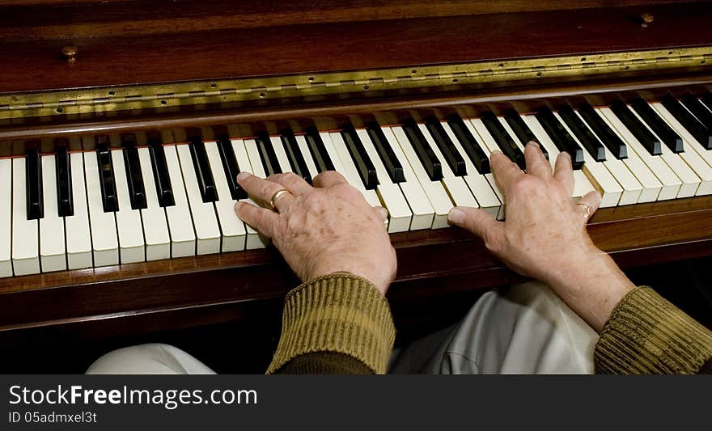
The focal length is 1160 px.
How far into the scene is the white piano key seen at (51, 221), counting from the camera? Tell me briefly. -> Roughly 105.0 centimeters from the viewpoint.
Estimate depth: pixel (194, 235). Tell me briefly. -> 105.5 centimeters, roughly.
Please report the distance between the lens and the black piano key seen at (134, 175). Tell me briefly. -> Around 110.5 centimeters.
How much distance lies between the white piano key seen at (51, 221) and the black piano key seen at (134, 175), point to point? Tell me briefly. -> Straight line: 9.5 centimeters.
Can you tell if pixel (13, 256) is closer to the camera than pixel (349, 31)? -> Yes
